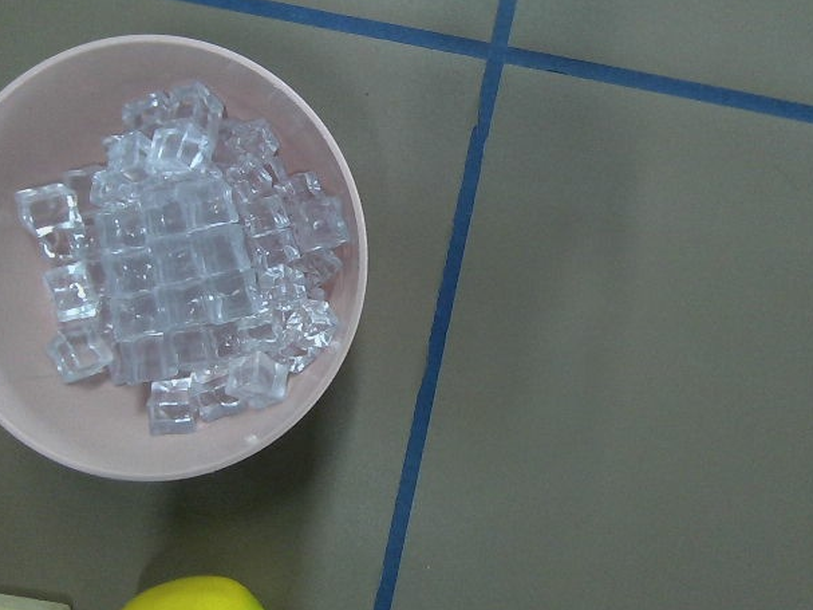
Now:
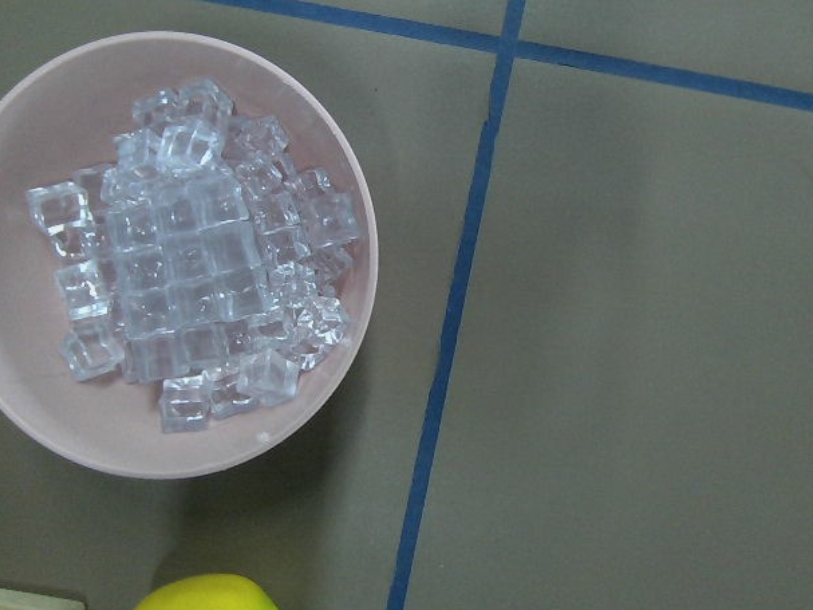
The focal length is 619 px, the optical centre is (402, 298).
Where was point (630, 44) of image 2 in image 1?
[617, 52]
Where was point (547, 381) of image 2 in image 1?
[534, 384]
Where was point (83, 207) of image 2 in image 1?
[72, 208]
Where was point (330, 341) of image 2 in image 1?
[319, 343]
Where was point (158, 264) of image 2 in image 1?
[148, 266]
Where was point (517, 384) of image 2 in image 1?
[505, 387]
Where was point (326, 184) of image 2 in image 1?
[316, 187]
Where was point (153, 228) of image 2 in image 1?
[142, 230]
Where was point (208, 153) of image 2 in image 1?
[198, 156]
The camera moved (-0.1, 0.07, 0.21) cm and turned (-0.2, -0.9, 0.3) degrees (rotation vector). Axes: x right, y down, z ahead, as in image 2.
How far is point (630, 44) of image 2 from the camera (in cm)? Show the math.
Match in image 1: (617, 52)
Lens distortion: small
Corrected for the turn = (617, 52) rotated by (0.2, 0.9, -0.3) degrees = (627, 47)
Shift in x = 627 - 630 = -3 px, too small to triangulate
Depth ≈ 36.2 cm
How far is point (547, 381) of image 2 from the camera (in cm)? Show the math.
Match in image 1: (534, 384)
Lens distortion: small
Corrected for the turn = (534, 384) rotated by (0.2, 0.9, -0.3) degrees = (545, 381)
Shift in x = 545 - 547 = -2 px, too small to triangulate
Depth ≈ 36.8 cm
